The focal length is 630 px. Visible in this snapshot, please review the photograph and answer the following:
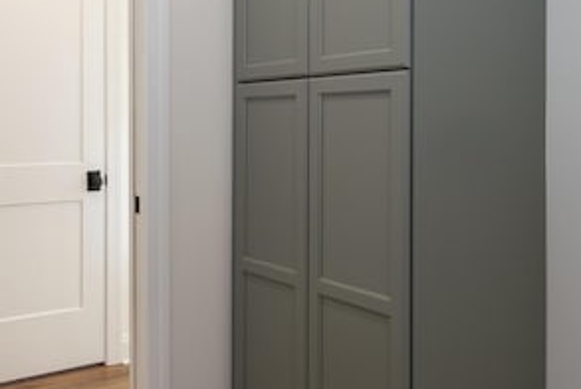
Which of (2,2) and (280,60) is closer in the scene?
(280,60)

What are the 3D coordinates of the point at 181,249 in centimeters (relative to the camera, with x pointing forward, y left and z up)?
(228, 40, -20)

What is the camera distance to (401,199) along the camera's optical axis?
1.79 metres

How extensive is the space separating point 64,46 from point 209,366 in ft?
5.88

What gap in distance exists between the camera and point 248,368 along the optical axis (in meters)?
2.37

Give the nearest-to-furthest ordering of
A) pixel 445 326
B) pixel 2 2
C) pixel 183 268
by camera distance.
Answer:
pixel 445 326
pixel 183 268
pixel 2 2

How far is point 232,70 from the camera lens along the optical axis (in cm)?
236

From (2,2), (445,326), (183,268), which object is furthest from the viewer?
(2,2)

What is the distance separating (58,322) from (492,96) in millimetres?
2377

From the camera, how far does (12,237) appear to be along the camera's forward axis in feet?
9.89

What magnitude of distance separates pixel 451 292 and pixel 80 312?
2105 millimetres

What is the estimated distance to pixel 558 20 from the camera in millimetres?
2108

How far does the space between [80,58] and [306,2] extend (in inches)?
63.7

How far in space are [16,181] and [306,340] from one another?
1.74 metres

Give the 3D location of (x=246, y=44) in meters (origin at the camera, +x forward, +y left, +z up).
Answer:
(2.29, 0.17, 0.55)

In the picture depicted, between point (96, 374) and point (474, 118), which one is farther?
point (96, 374)

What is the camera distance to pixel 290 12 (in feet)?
6.89

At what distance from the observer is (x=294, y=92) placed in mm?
2097

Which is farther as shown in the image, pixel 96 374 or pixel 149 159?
pixel 96 374

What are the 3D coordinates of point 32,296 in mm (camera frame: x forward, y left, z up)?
(3099, 1323, -528)

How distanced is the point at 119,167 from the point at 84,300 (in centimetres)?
74

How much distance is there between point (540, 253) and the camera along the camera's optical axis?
2.17 metres

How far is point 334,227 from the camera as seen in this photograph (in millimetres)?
2005
